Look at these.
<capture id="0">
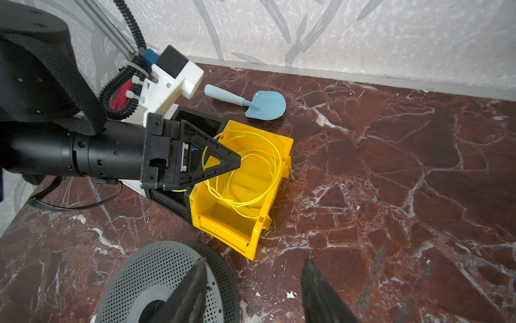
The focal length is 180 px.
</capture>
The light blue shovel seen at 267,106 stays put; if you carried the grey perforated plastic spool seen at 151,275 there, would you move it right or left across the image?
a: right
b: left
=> a
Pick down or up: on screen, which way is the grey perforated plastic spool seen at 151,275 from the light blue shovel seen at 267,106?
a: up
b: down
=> b
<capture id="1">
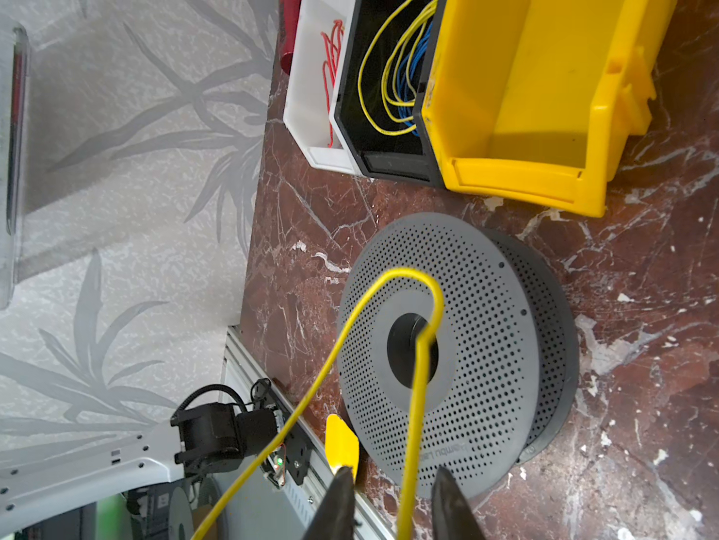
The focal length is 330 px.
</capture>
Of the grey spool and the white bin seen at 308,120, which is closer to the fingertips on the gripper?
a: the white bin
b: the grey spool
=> b
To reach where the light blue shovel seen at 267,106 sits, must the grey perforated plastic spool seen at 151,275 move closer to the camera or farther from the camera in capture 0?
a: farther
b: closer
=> a
